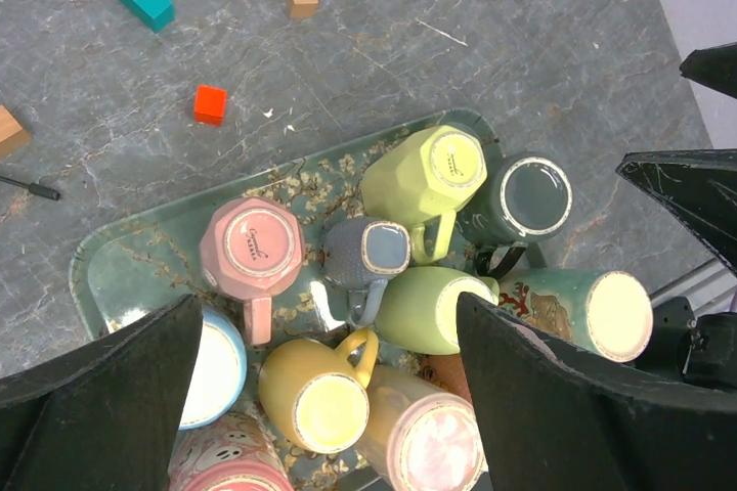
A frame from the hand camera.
Compute the lateral displacement of the blue mug at x=221, y=360 from the center of the fingertips.
A. 0.07 m left B. 0.07 m right
A
Left/right offset of the green mug at x=414, y=322 with respect to the end effector?
A. 0.07 m right B. 0.07 m left
A
Say the depth of the teal flowered tray at x=134, y=268.
A. 0.38 m B. 0.72 m
A
left shift needed to align gripper with the pink mug at x=251, y=246?
A. No B. Yes
B
